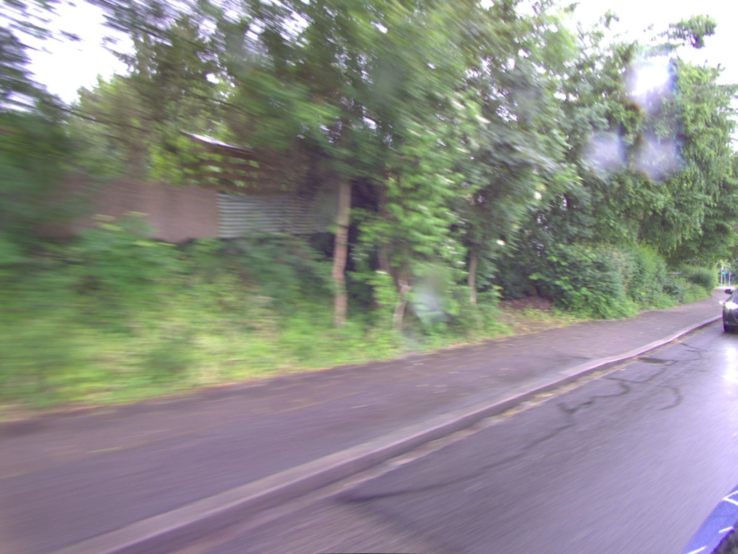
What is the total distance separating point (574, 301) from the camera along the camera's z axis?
575 inches

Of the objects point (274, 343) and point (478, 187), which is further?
point (478, 187)

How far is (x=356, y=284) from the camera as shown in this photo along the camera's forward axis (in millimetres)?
9660

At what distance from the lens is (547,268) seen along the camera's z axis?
13.9m

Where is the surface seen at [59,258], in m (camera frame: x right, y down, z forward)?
(-4.55, -0.26, 6.74)

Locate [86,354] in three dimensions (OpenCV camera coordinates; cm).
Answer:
(-314, 83, 511)

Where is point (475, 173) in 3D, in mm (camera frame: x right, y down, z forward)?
(1793, -1666, 7673)

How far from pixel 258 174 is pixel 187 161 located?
165 centimetres

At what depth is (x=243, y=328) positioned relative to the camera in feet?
23.7

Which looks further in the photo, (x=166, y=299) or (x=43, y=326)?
(x=166, y=299)

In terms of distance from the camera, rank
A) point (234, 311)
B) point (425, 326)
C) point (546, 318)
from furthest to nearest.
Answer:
point (546, 318) > point (425, 326) > point (234, 311)

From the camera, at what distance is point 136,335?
19.2 ft

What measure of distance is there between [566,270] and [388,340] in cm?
847

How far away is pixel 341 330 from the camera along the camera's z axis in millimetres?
6989

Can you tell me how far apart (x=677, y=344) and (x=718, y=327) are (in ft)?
14.8

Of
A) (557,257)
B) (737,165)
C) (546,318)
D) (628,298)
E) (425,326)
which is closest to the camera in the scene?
(425,326)

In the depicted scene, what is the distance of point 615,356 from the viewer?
7949 millimetres

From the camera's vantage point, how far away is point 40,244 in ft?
22.1

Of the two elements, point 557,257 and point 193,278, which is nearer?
point 193,278

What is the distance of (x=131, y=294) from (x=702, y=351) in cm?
1008

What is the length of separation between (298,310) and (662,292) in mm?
17430

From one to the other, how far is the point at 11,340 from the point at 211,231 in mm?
5011

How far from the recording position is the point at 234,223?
9.31 m
